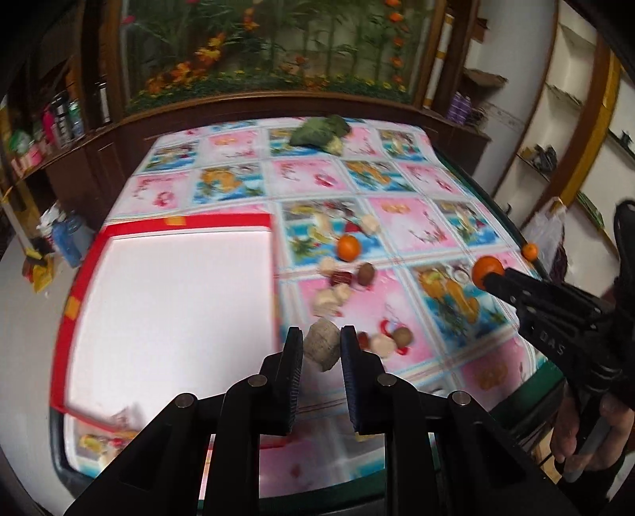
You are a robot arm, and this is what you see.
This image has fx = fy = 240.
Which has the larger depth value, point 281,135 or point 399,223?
Looks like point 281,135.

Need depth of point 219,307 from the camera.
It's 22 centimeters away.

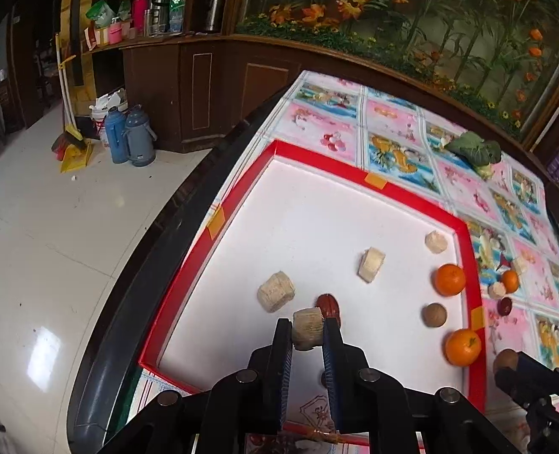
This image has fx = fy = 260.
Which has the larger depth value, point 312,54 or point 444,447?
Looks like point 312,54.

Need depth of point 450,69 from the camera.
It's 95 centimeters away.

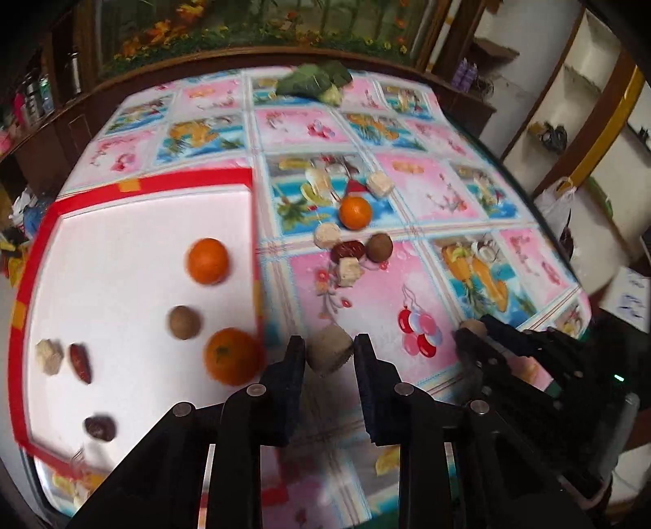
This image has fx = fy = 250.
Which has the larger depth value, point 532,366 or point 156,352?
Looks like point 532,366.

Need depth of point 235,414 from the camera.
It's 6 centimeters away.

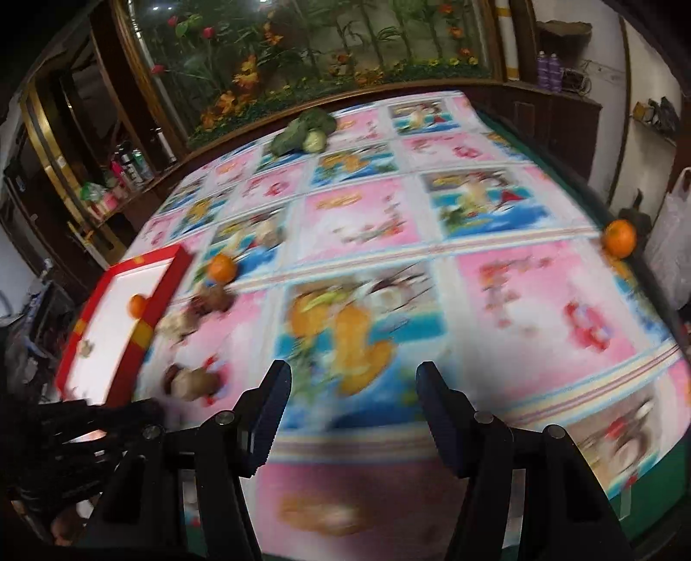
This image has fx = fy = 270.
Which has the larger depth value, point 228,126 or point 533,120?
Looks like point 228,126.

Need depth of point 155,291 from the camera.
It's 25 centimeters away.

